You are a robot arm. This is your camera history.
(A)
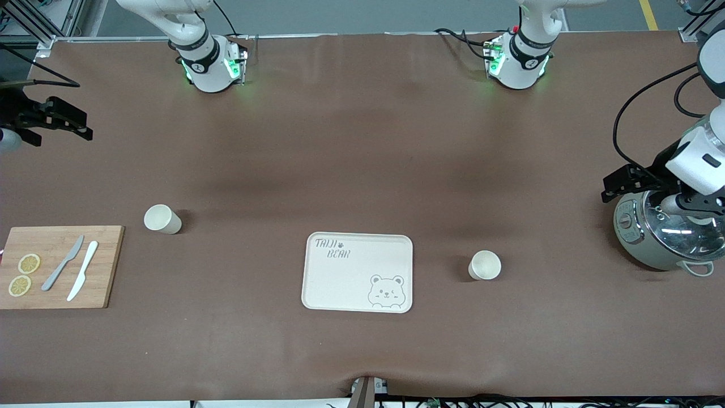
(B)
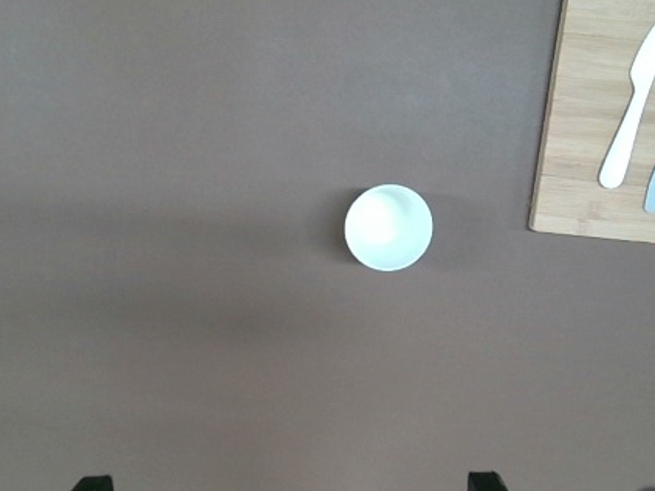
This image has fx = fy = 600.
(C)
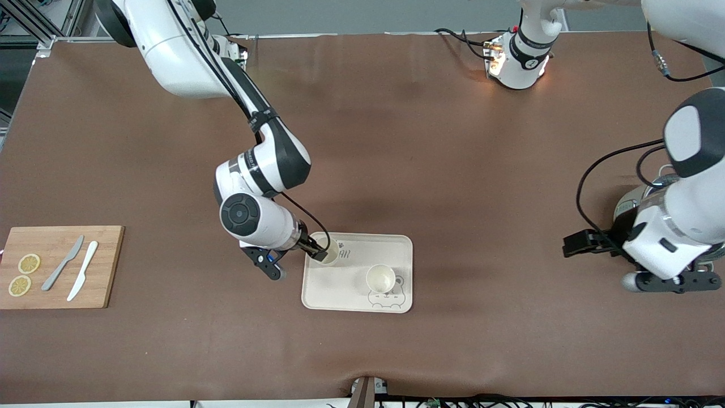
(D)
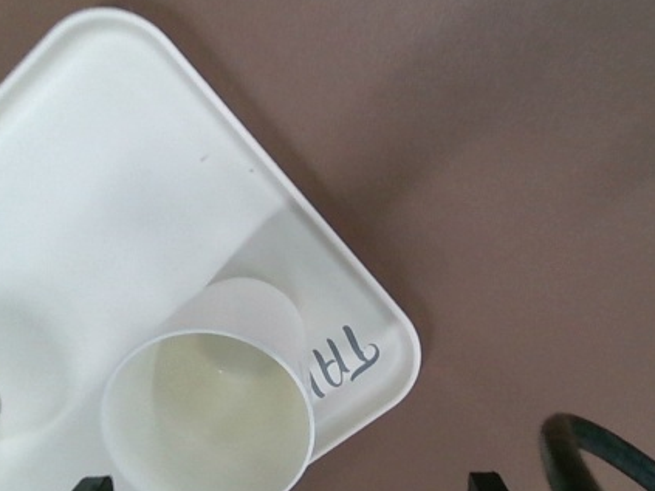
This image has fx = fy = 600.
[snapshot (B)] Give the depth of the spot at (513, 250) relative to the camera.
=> around 60.9 cm
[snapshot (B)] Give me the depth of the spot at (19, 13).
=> around 58.3 cm
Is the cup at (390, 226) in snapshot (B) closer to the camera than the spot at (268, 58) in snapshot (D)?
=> no
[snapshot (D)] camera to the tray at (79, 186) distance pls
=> around 26.9 cm
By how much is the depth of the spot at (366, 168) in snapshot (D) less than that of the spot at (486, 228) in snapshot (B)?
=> 34.0 cm
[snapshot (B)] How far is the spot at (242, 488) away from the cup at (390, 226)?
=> around 33.6 cm
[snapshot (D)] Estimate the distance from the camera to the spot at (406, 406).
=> around 30.0 cm
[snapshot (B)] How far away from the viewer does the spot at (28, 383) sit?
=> around 64.6 cm
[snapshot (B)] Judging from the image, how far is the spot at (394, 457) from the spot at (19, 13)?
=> around 59.3 cm
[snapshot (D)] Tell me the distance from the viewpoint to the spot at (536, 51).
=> around 25.0 cm
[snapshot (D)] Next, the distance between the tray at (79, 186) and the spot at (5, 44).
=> around 6.6 cm
